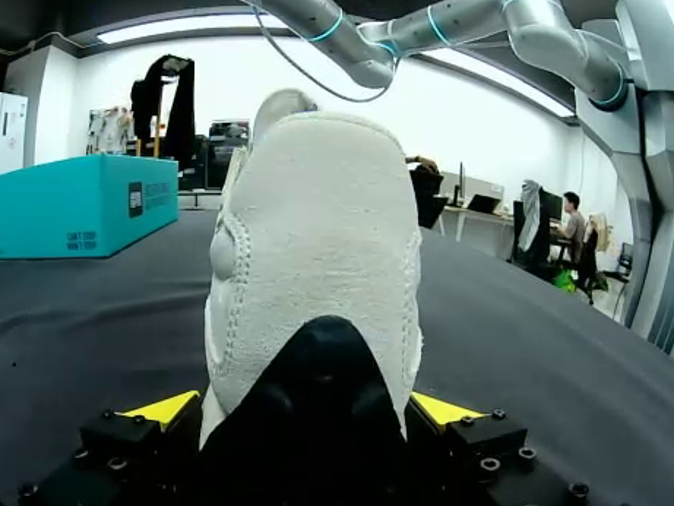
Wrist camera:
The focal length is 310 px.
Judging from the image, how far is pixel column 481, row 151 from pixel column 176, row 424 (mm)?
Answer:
around 4122 mm
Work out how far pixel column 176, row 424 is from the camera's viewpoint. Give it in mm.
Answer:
around 68 mm
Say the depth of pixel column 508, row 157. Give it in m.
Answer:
around 3.562 m
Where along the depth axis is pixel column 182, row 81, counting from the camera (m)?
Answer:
around 1.912 m
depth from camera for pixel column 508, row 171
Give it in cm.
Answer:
around 361.1 cm
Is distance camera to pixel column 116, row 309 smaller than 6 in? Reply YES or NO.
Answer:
NO
